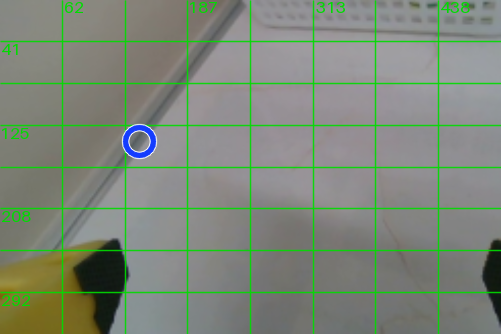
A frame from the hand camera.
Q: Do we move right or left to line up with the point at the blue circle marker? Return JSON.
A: {"value": "left"}
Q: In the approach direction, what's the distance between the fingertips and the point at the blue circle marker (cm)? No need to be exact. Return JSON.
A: {"value_cm": 16}
